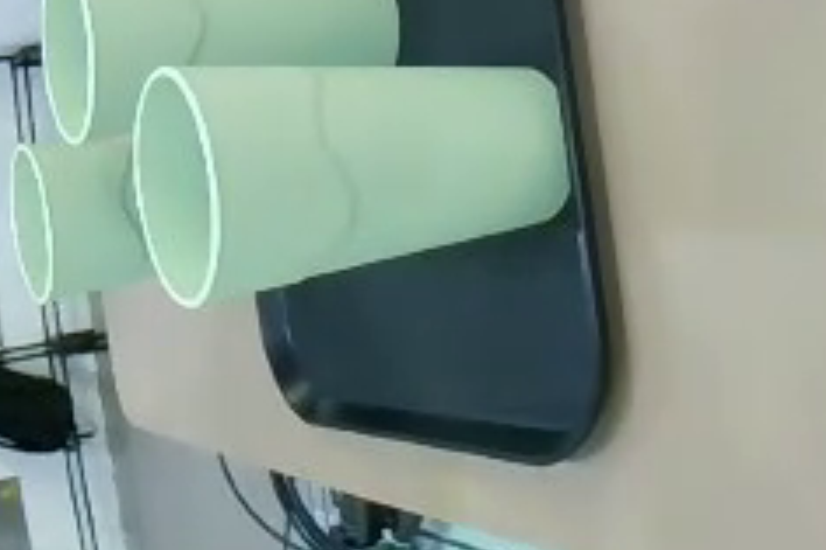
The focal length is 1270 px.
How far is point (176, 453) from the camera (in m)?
3.83
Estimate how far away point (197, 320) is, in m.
0.91
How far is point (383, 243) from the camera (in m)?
0.47
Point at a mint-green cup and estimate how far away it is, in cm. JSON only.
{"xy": [281, 176], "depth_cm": 42.4}
